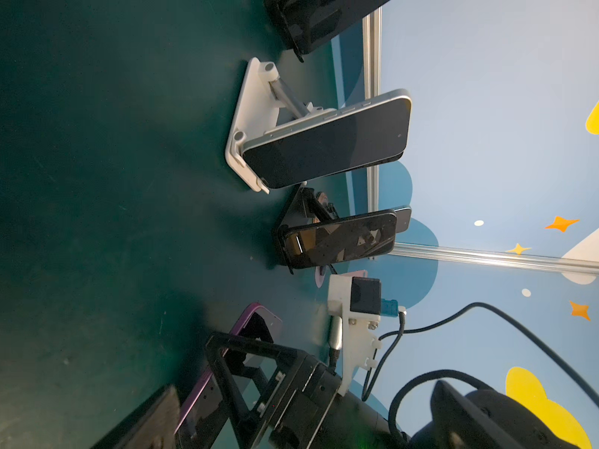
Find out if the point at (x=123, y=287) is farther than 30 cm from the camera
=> nope
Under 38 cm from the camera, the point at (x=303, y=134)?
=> yep
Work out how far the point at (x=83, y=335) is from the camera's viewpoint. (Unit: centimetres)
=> 13.2 cm
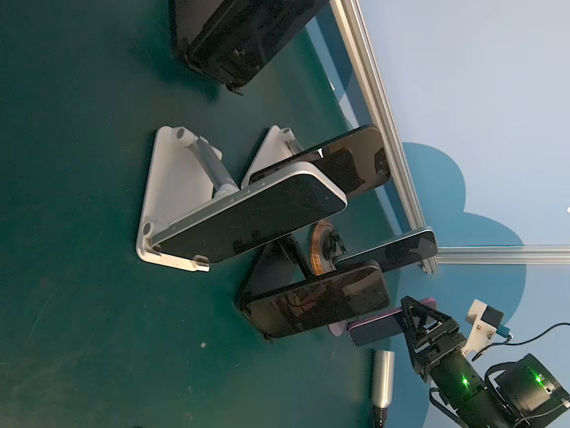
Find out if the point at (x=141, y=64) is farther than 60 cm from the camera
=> nope
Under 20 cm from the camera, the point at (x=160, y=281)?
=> nope
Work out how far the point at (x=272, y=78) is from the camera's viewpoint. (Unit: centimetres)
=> 44.6 cm
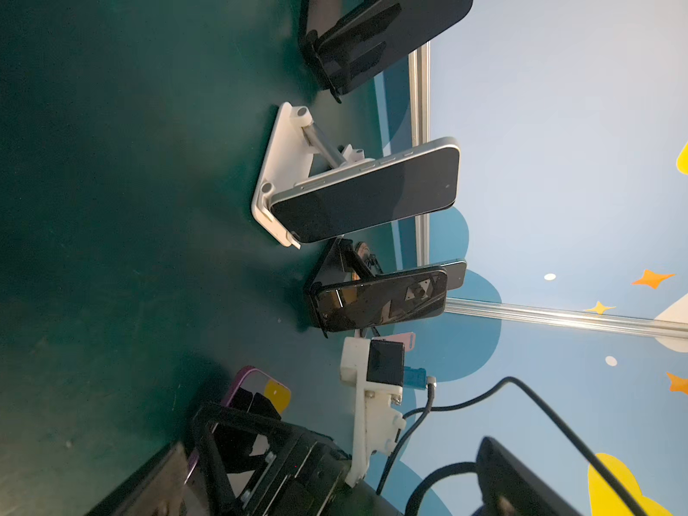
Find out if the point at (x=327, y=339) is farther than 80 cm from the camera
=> nope
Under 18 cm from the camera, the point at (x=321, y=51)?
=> nope
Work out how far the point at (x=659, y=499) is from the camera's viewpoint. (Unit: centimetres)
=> 64.2 cm
